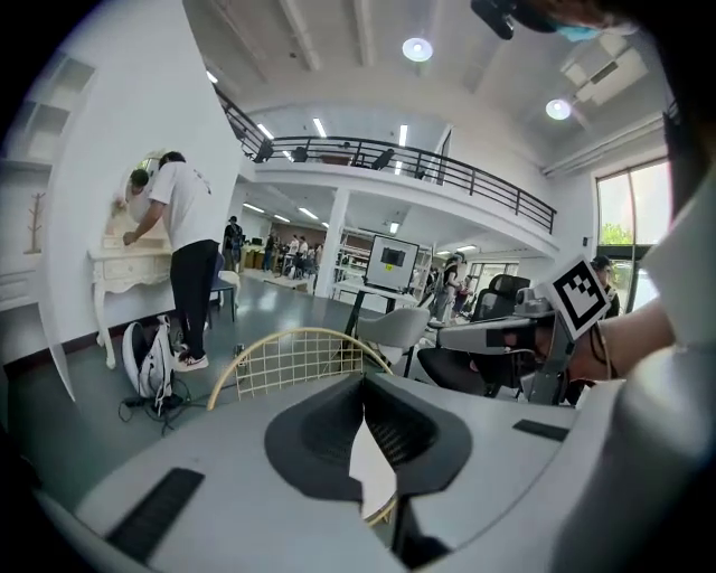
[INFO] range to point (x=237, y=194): 399.9 centimeters
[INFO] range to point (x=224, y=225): 171.0 centimeters
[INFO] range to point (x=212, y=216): 148.8 centimeters
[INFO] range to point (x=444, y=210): 295.1 centimeters
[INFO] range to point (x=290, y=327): 196.6 centimeters
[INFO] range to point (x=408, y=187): 291.3 centimeters
